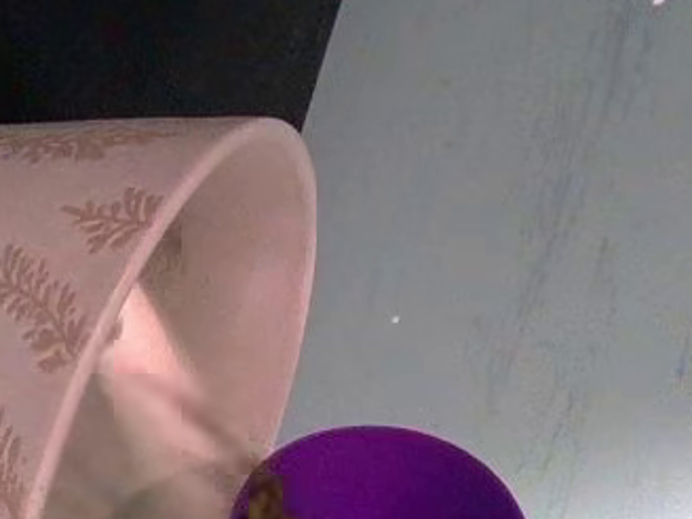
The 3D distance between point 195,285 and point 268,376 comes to 3 cm.
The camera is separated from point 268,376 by 23 cm.
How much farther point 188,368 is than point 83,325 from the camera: 12 cm.
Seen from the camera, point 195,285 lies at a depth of 22 cm.
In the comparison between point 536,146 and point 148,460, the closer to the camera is point 148,460.
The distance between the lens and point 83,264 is 11 cm.
